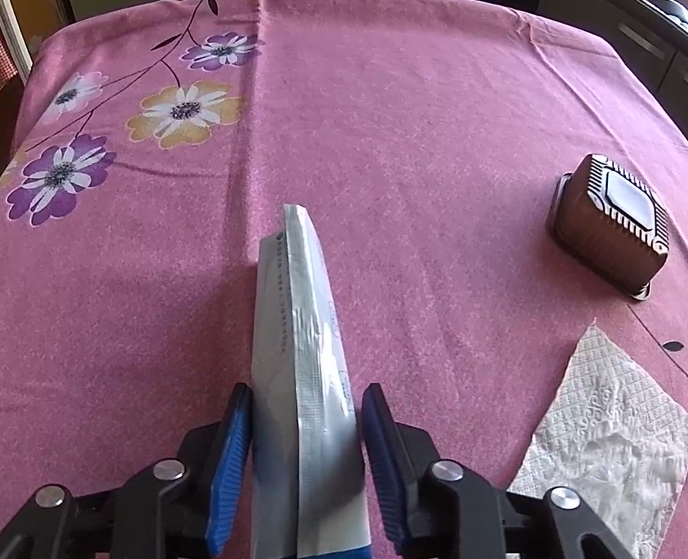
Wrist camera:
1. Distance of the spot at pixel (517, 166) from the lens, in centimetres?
20 cm
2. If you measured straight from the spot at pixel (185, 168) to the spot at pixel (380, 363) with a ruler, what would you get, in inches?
5 in
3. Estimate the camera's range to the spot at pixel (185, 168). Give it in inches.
7 in
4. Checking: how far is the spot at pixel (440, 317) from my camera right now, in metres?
0.15 m
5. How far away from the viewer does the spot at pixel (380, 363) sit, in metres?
0.14 m
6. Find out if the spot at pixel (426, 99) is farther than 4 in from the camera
Yes
